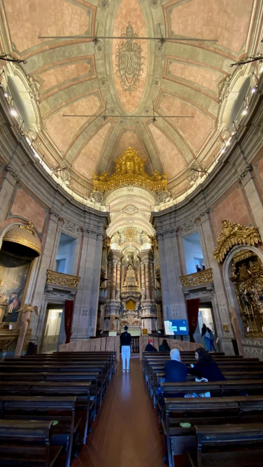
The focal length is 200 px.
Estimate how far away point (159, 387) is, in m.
2.676
